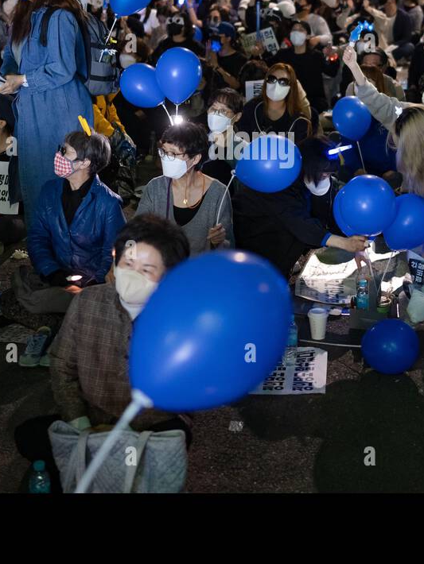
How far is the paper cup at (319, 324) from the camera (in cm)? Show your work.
Opposite edges: (318, 306), (318, 341)
Physical size ≈ 21.1 cm
Apparent size = 341 - 306 = 35 px
Focal length ≈ 1080 px
Depth = focal length · physical size / apparent size = 1080 · 21.1 / 35 = 651.1 cm
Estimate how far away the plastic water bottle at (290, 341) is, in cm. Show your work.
Opposite edges: (293, 315), (286, 366)
Physical size ≈ 30.8 cm
Apparent size = √((293 - 286)² + (366 - 315)²) = 51 px
Depth = focal length · physical size / apparent size = 1080 · 30.8 / 51 = 652.2 cm
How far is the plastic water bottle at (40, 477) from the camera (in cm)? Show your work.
Opposite edges: (39, 460), (39, 493)
Physical size ≈ 14.4 cm
Apparent size = 493 - 460 = 33 px
Depth = focal length · physical size / apparent size = 1080 · 14.4 / 33 = 471.3 cm
